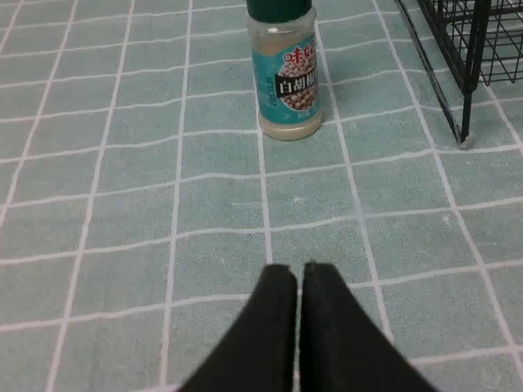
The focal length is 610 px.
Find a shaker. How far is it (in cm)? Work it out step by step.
Position in the image: (284, 47)
Endpoints: (251, 47), (315, 42)
Size in pixels = sqrt((315 - 251)^2 + (47 - 42)^2) = 64 px
True size: about 3.5 cm
Depth = focal length * true size / size in pixels = 610 * 3.5 / 64 = 33.4 cm
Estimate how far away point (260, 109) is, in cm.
35.8
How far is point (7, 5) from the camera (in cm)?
50.9
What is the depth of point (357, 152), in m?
0.34
